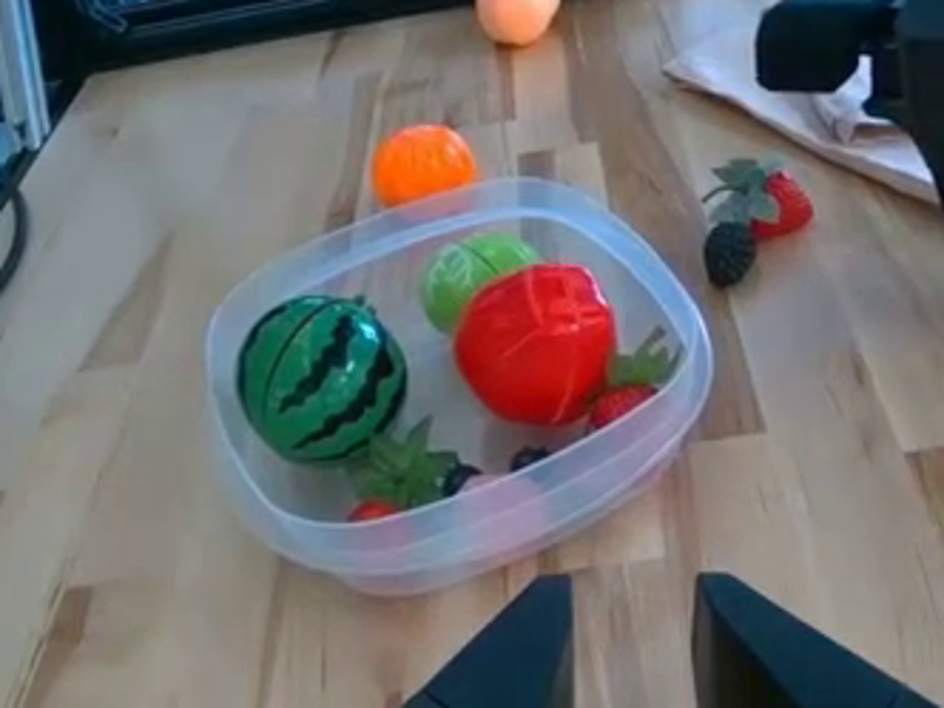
hand-cam up/down offset from the gripper's centerline to the green ball at (479, 257): up by 3 mm
the green ball at (479, 257) approach-axis distance ahead of gripper: 264 mm
end effector aim correction toward the strawberry at (763, 206): right by 75 mm; up by 18 mm
distance, fingertips to the striped melon: 219 mm
tool tip to the red ball at (535, 328) along axis: 204 mm
the red ball at (535, 328) lateral displacement from the fingertips: left by 19 mm
